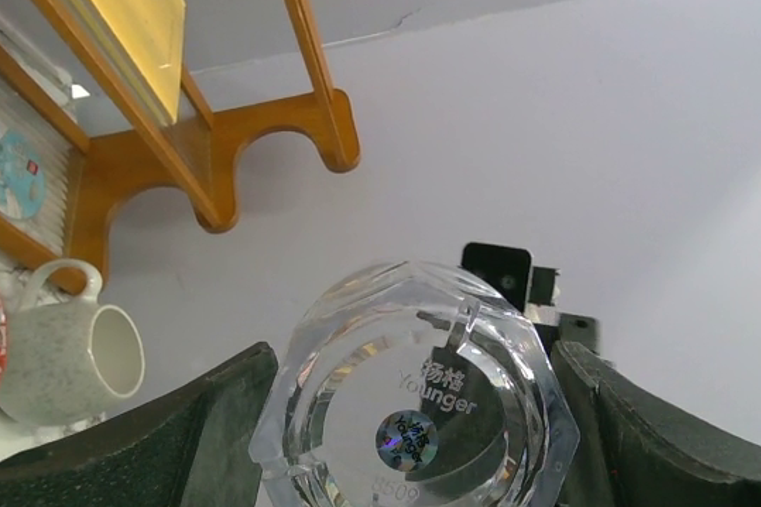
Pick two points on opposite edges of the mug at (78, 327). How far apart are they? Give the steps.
Actual span ≈ 12.8 cm
Opposite edges: (61, 424), (90, 264)
Span in pixels = sqrt((90 - 61)^2 + (424 - 264)^2) = 163 px
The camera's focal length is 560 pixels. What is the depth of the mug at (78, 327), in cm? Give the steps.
Distance from the camera = focal length * actual span / span in pixels = 560 * 12.8 / 163 = 44.0 cm
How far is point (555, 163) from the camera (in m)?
0.67
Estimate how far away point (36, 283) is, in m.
0.45
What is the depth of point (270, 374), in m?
0.13
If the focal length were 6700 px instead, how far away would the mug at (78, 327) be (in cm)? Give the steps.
Distance from the camera = focal length * actual span / span in pixels = 6700 * 12.8 / 163 = 526.1 cm
